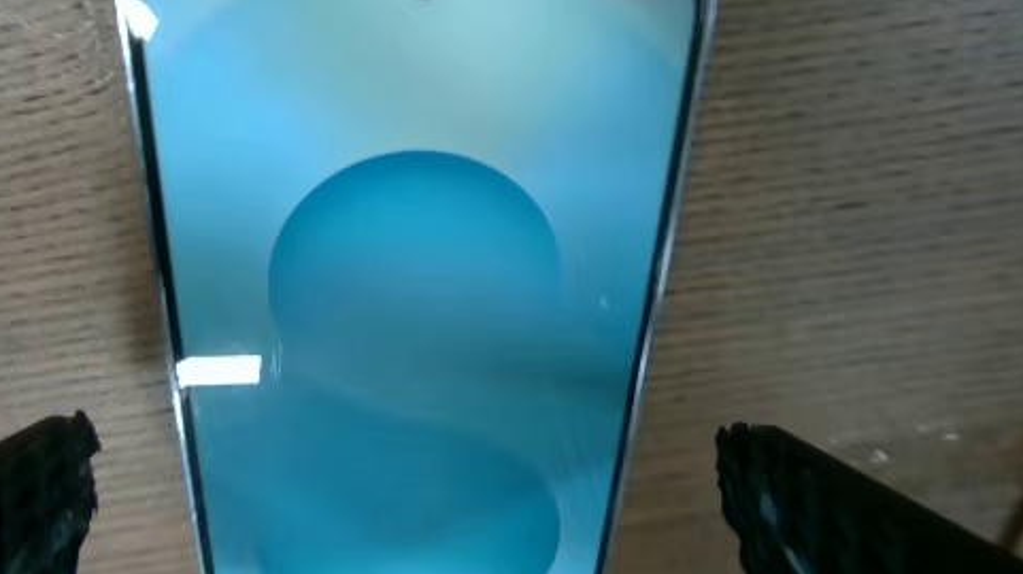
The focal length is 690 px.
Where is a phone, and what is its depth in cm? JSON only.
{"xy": [415, 92], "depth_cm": 8.7}
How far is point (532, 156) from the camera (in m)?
0.092
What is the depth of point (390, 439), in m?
0.108
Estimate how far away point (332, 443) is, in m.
0.108
